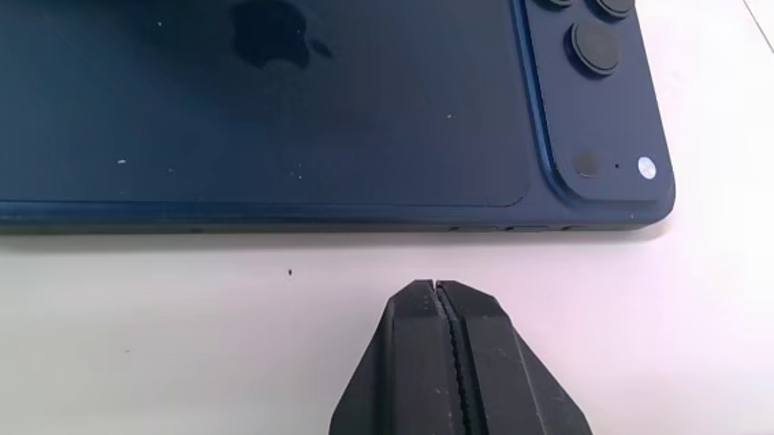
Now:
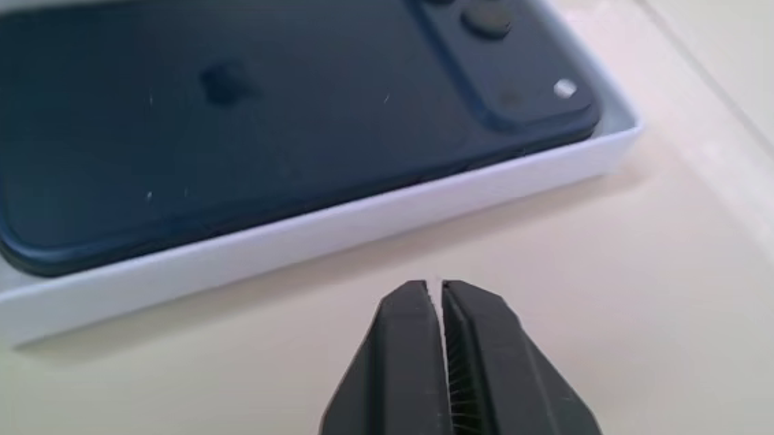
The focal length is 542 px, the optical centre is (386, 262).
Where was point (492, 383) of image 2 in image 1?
on the gripper
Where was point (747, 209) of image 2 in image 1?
out of view
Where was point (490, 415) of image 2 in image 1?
on the gripper
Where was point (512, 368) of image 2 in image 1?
on the gripper
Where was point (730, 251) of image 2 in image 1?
out of view
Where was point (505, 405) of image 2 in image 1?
on the gripper
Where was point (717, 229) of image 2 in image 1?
out of view
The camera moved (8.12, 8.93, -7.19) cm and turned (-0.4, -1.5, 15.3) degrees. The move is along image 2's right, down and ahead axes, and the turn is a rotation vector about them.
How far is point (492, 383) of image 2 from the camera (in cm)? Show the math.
In image 1: it moves with the camera, so can't triangulate
Estimated depth ≈ 6.6 cm
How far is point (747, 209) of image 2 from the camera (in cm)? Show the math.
In image 1: out of view, so can't triangulate
Estimated depth ≈ 18.3 cm
